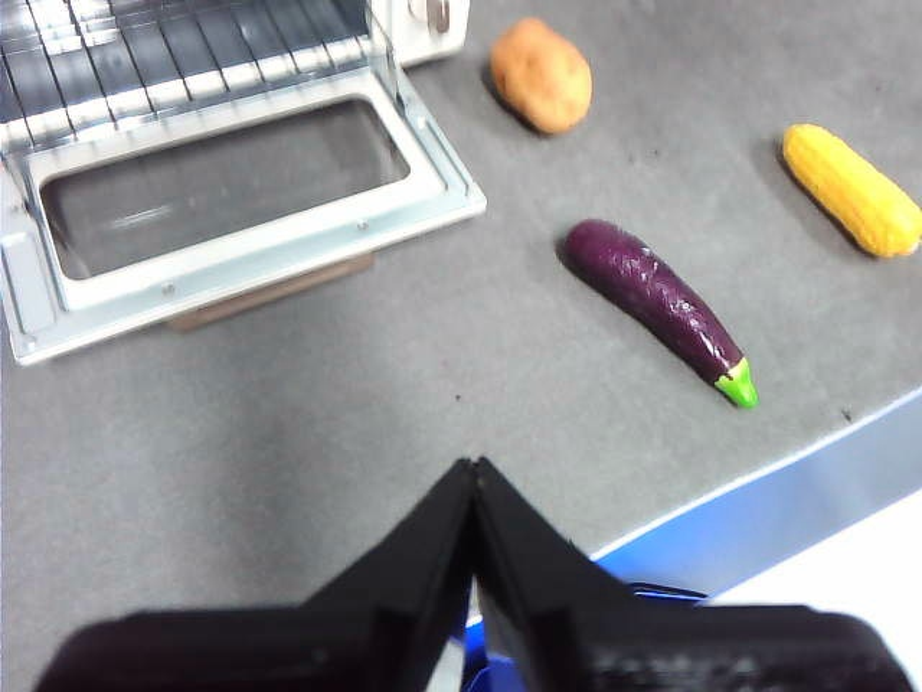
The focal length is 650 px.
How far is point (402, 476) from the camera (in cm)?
39.8
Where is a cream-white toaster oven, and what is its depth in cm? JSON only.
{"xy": [206, 152], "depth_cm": 48.0}
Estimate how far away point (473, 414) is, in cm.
42.0
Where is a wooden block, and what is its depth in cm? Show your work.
Position in the image: (203, 316)
Opposite edges: (172, 327), (371, 257)
Apparent size = √((371 - 172)² + (327 - 257)²) = 211 px
Actual size ≈ 13.7 cm
Depth = focal length · actual size / apparent size = 650 · 13.7 / 211 = 42.2 cm
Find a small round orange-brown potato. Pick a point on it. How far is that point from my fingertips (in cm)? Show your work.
Where the fingertips would meet: at (477, 504), depth ≈ 12.3 cm
Small round orange-brown potato: at (542, 75), depth ≈ 48.8 cm
Forward = object depth - fingertip depth = 48.8 - 12.3 = 36.5 cm
Right of the fingertips ≈ 5.1 cm
Down from the fingertips ≈ -23.1 cm
Straight-line distance = √(forward² + right² + down²) = √(36.5² + 5.1² + (-23.1)²) = 43.5 cm
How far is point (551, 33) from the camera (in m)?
0.493
